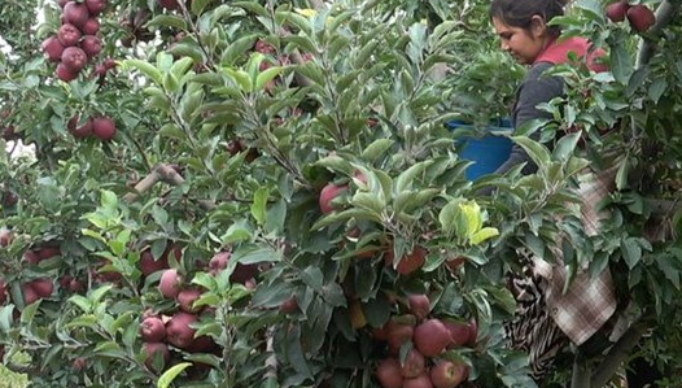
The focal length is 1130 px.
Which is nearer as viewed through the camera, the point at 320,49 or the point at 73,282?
the point at 320,49

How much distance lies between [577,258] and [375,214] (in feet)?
2.75

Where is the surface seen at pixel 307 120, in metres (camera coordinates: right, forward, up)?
(-0.07, 2.47, 0.16)

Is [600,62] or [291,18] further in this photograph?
[600,62]

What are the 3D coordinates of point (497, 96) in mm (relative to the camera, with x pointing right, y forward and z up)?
(513, 3689, 320)

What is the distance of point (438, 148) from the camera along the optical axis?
101 inches

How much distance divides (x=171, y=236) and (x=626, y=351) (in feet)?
4.78

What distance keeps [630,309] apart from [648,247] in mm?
480

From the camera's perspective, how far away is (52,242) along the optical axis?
3.60 meters

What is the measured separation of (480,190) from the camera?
2.53 meters

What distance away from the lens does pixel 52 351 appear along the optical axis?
299 centimetres

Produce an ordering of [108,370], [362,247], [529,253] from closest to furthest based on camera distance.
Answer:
[362,247]
[529,253]
[108,370]

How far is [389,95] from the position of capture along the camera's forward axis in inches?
94.9

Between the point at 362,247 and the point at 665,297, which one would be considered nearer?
the point at 362,247

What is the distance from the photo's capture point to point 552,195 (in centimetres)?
237

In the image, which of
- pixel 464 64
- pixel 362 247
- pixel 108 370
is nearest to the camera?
pixel 362 247

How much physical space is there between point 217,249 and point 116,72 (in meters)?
1.32

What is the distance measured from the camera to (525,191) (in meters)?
2.40

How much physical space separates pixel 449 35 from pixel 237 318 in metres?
0.78

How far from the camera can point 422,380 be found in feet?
7.79

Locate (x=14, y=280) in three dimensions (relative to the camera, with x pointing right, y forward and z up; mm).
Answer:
(-948, 3452, -256)

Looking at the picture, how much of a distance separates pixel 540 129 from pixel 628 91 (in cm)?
26

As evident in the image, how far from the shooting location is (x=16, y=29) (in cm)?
593
